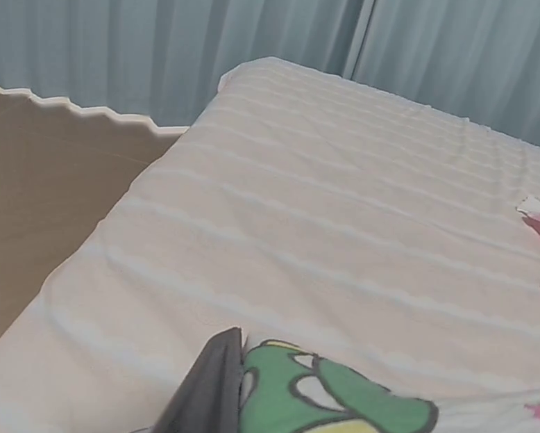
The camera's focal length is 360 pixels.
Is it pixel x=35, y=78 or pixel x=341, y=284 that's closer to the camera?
pixel x=341, y=284
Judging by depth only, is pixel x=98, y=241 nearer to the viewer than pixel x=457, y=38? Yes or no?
yes
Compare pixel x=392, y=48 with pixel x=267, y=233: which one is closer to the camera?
pixel x=267, y=233
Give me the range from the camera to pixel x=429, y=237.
17.4 inches
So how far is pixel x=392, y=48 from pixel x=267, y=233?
40.4 inches
